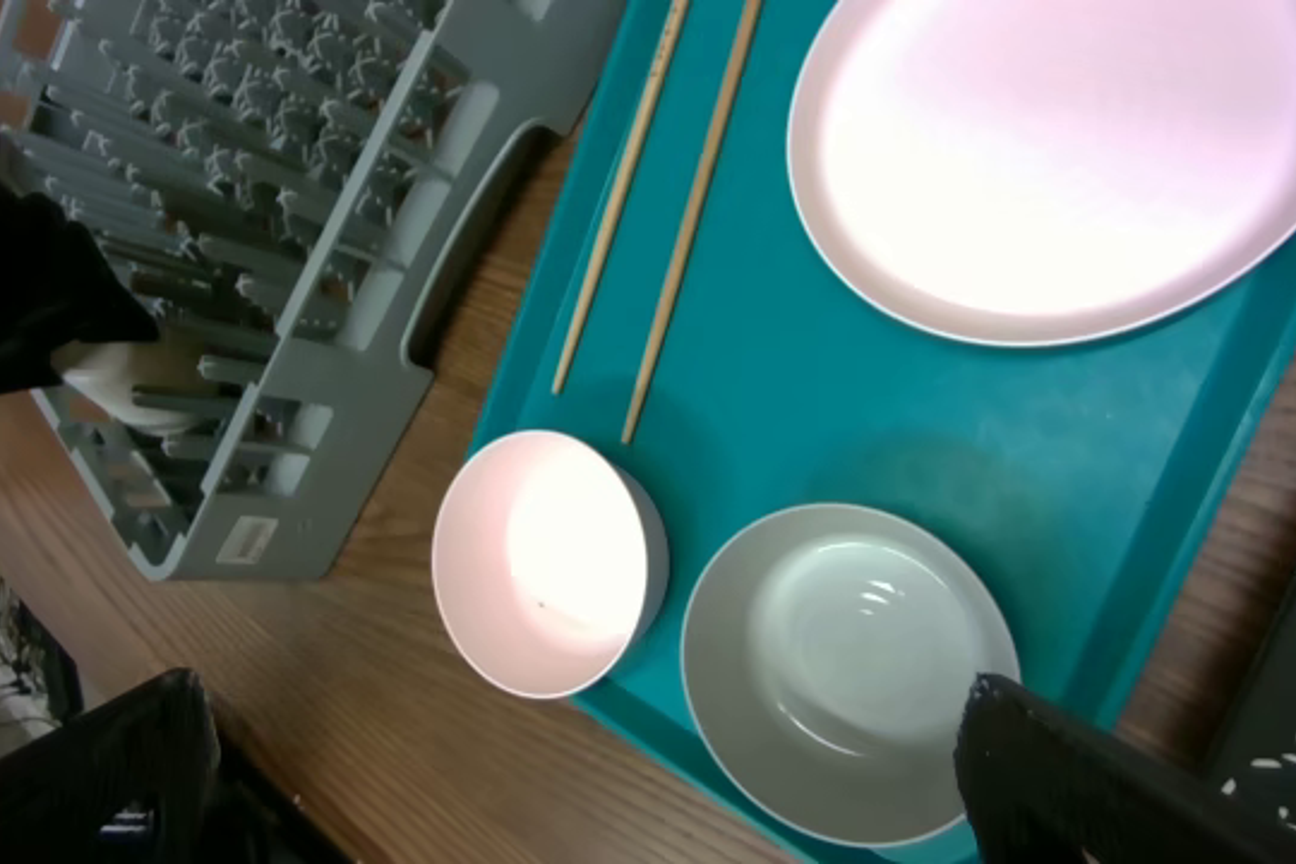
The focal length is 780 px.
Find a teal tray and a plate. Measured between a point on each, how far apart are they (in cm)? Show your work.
Teal tray: at (1054, 454), depth ≈ 29.1 cm
Plate: at (1064, 157), depth ≈ 29.8 cm
Gap across the image ≈ 11.5 cm
Depth gap = 29.8 − 29.1 = 0.7 cm
Total distance = √(gap across the image² + depth gap²) = √(11.5² + 0.7²) = 11.5 cm
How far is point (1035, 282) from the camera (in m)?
0.30
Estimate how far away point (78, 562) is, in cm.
66.0
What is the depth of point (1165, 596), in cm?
25.8
